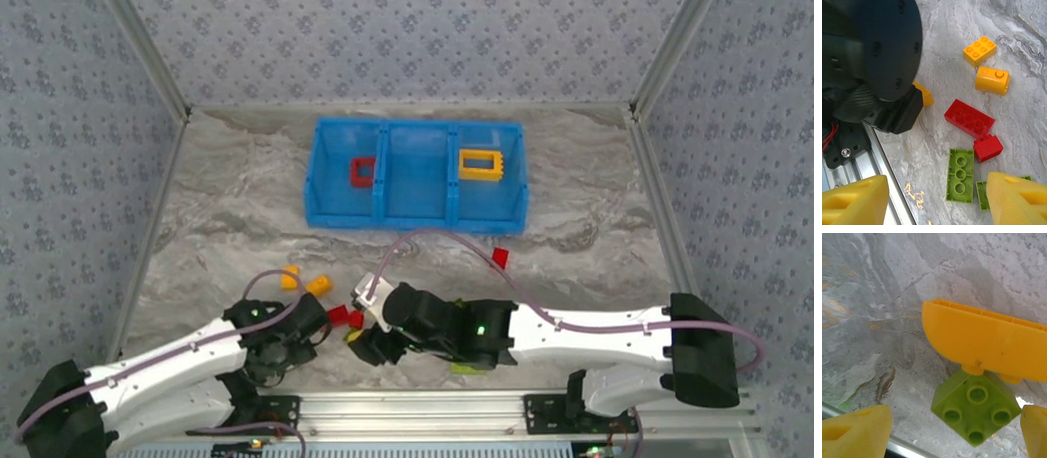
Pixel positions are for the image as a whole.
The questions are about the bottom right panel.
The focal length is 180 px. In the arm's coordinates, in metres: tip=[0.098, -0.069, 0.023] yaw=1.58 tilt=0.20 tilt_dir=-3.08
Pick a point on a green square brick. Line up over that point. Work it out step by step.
Green square brick: at (976, 409)
Going straight down, the gripper lands at: (955, 414)
Gap right in the picture: about 0.010 m
Gap up in the picture: about 0.007 m
Picture right, in the arm's axes = (cos(yaw), sin(yaw)) = (cos(1.58), sin(1.58)) = (-0.009, 1.000)
Picture up, in the arm's axes = (-sin(yaw), cos(yaw)) = (-1.000, -0.009)
Move = gap right * picture right + gap up * picture up = 0.010 * (-0.009, 1.000) + 0.007 * (-1.000, -0.009) = (-0.007, 0.010) m
New position = tip + move = (0.098, -0.069) + (-0.007, 0.010) = (0.091, -0.059) m
Distance to move = sqrt((-0.007)^2 + 0.010^2) = 0.012 m
Lined up to begin with (within 0.02 m)? 0.012 < 0.02, so yes
